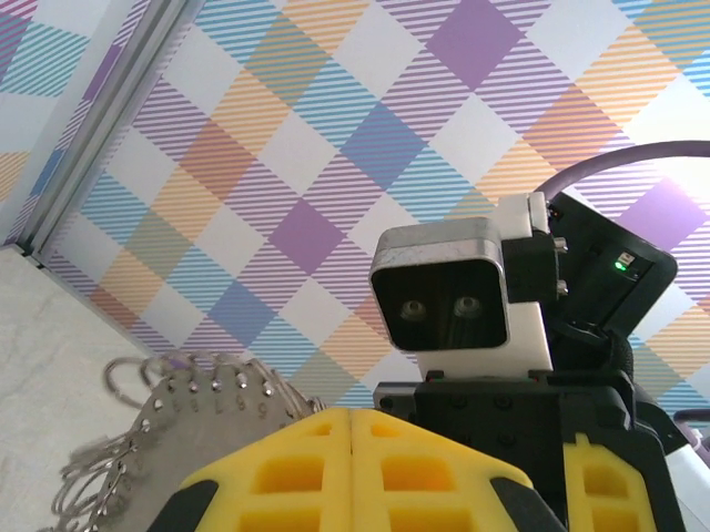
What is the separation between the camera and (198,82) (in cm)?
62.0

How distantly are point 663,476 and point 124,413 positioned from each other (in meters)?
0.617

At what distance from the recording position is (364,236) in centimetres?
65.6

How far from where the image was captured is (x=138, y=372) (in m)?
0.642

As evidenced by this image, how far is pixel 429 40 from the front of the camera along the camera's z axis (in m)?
0.562

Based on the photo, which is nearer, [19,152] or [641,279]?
[641,279]

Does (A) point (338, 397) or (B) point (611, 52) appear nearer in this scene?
(B) point (611, 52)

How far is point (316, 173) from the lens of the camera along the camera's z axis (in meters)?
0.637

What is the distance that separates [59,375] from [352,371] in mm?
418

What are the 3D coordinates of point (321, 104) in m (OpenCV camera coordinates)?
(-0.038, -0.227, 0.606)

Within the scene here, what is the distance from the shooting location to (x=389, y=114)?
0.597 m

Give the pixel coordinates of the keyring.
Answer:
[115,390]

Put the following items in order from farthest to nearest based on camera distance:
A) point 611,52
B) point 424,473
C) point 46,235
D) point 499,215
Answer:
point 46,235 > point 611,52 > point 499,215 > point 424,473

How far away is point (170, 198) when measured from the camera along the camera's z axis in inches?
26.76

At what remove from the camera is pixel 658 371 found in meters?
0.656

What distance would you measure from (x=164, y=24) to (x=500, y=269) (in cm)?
62.4

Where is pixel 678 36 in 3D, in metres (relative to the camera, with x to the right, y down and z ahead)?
(0.396, -0.279, 0.520)

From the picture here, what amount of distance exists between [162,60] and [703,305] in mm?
846
